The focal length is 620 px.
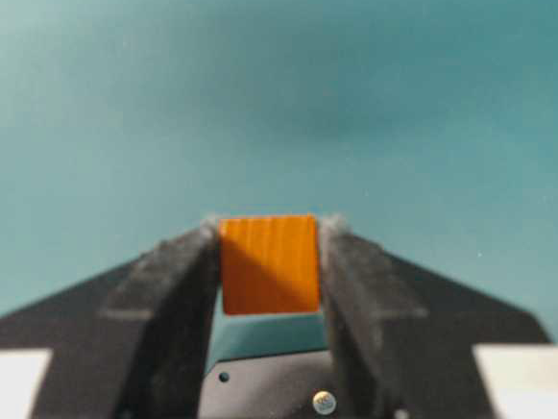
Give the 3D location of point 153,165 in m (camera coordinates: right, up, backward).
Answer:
(-0.063, 0.022, -0.313)

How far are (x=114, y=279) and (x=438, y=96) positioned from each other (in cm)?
23.8

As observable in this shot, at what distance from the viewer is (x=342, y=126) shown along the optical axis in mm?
309

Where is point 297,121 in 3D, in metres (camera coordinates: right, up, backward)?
(0.009, 0.044, -0.310)

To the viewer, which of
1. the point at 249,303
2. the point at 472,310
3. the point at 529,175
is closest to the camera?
the point at 472,310

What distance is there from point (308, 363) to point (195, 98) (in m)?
0.141

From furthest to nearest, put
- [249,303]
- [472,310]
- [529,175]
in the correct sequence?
[529,175]
[249,303]
[472,310]

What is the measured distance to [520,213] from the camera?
301 mm

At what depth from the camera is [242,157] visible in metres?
0.311

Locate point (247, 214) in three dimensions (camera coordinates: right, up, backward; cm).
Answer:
(-1.6, -0.3, -30.8)

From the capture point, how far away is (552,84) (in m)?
0.305

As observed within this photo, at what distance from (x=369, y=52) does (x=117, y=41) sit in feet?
0.419

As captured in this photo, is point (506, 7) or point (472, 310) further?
point (506, 7)

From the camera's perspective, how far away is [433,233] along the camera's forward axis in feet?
0.993

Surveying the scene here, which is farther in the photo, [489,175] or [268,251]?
[489,175]

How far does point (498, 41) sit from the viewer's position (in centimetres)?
30.8

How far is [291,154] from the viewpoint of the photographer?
309 mm

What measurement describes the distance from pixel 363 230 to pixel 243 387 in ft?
0.309

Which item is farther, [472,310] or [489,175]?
[489,175]

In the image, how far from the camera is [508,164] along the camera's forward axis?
303 mm

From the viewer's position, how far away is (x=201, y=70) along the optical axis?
31.5cm

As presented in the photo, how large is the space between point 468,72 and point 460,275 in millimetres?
99

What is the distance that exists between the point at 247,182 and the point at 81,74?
0.102 m
